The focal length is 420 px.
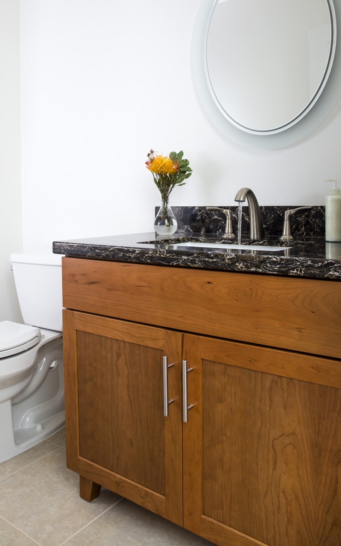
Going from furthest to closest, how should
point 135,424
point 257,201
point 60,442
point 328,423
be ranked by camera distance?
point 60,442
point 257,201
point 135,424
point 328,423

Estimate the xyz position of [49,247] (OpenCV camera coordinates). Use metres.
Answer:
(-0.64, -0.13, 2.18)

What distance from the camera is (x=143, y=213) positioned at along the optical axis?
1.80m

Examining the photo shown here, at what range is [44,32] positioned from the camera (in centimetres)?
207

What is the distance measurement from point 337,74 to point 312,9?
0.22 meters

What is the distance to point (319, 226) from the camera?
1301mm

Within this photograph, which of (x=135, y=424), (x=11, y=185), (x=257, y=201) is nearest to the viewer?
(x=135, y=424)

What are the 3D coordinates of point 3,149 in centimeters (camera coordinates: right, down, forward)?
(-87, -64, 217)

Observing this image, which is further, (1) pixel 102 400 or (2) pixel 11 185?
(2) pixel 11 185

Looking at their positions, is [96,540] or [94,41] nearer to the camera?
[96,540]

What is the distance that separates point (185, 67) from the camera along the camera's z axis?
1598 millimetres

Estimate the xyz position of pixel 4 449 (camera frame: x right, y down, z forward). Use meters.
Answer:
(-0.65, 0.69, 1.63)

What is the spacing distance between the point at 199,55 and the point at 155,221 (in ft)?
2.11

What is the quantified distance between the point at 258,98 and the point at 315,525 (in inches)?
48.6

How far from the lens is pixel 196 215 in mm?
1583

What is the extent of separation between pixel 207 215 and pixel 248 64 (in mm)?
527

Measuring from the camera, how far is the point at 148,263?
1.08 metres

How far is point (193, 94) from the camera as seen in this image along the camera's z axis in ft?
5.21

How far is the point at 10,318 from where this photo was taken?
2246 mm

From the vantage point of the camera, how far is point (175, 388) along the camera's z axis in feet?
3.48

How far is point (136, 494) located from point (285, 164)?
112 centimetres

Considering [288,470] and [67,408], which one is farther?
[67,408]

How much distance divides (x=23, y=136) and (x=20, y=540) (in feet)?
6.09
